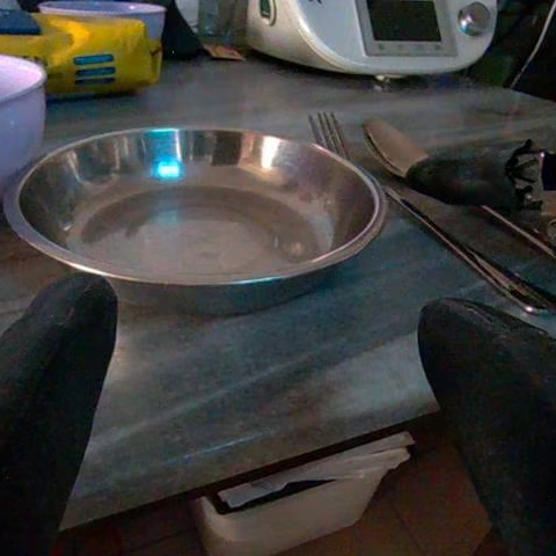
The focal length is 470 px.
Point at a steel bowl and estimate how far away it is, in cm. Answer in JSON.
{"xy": [199, 216], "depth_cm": 23.5}
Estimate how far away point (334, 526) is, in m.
0.798
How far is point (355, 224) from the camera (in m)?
0.209
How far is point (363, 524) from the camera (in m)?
0.813
